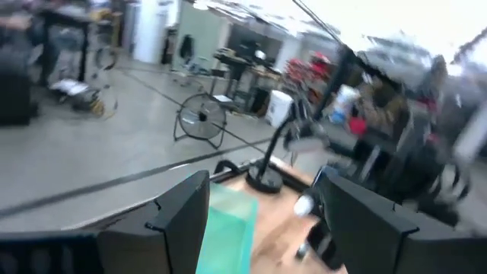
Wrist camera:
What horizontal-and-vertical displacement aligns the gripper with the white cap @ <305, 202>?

right by 6.0 cm, then down by 11.4 cm

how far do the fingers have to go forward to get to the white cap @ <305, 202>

15.2 cm

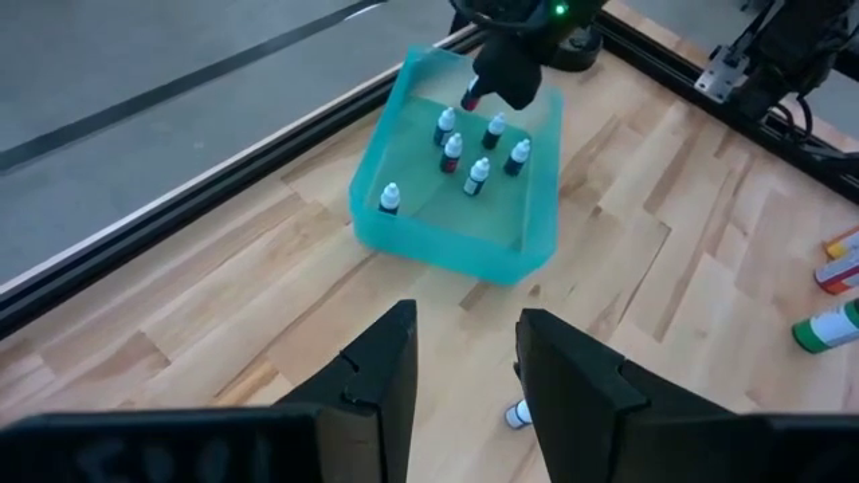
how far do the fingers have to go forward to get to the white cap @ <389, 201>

28.1 cm

